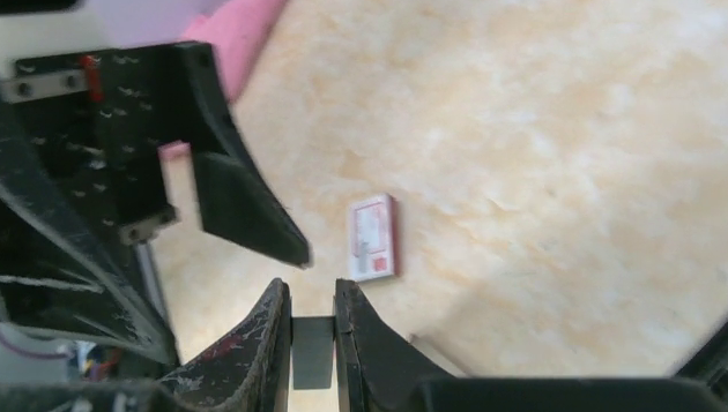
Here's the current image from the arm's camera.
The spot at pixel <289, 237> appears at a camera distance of 9.2 inches.
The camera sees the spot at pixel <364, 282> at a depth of 15.1 inches.
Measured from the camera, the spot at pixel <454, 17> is 18.4 inches away.
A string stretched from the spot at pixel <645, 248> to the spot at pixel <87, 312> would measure 11.6 inches.
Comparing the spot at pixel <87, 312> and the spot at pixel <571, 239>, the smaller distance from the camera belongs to the spot at pixel <87, 312>.
